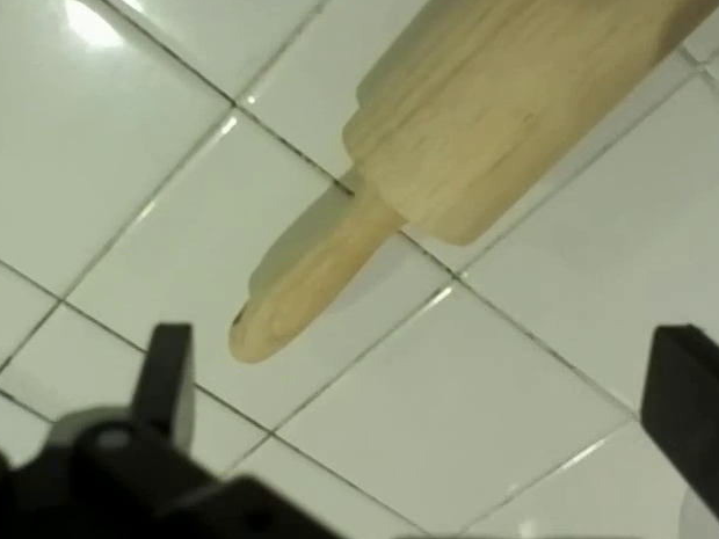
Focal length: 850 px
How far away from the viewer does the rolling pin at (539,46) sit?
23.5 cm

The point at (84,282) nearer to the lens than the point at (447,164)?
no

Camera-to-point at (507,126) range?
24.3 cm

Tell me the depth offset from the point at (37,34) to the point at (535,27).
-4.0 cm

